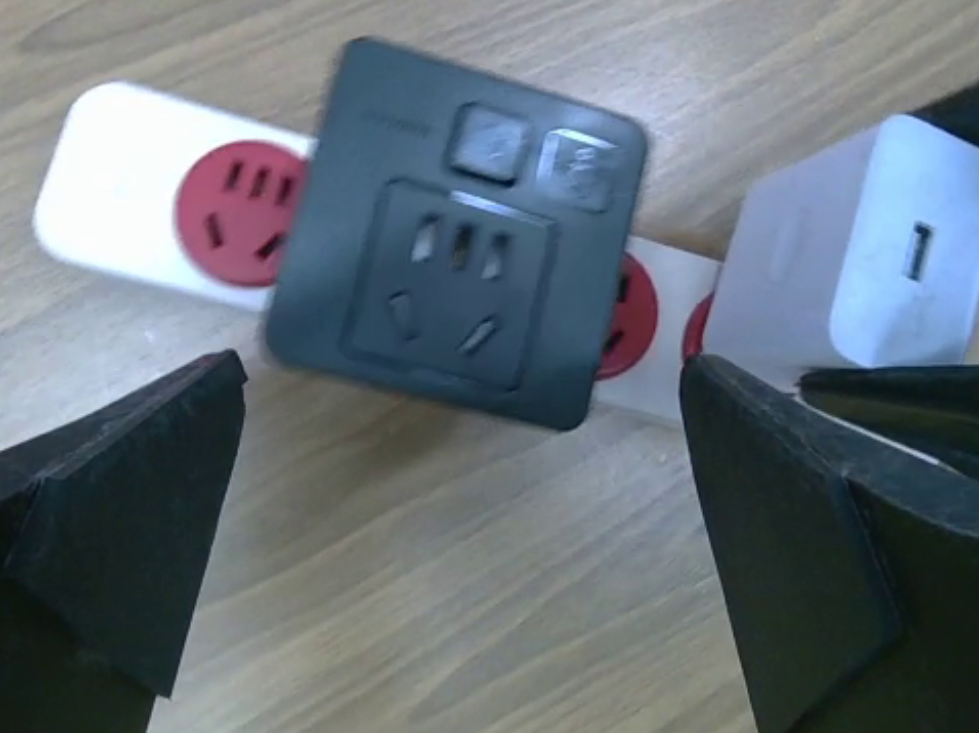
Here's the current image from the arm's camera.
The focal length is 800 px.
**Question:** Right or left: which direction should I push the white charger near [863, 244] to widen its gap from the photo's centre line?
**Answer:** Right

**Question:** From the camera's viewpoint, should the white charger near [863, 244] be moved right or left to close the sideways gap to the black square socket adapter near [449, 275]?
**Answer:** Left

**Question:** If the arm carries something sideways from the black square socket adapter near [449, 275] to the white power strip near [130, 142], which direction does it move across the picture, right or left?
**Answer:** Left

**Question:** Suppose the image were accidentally flipped left-to-right. On which side of centre would the white power strip near [130, 142] then be, right or left?
**Answer:** Right

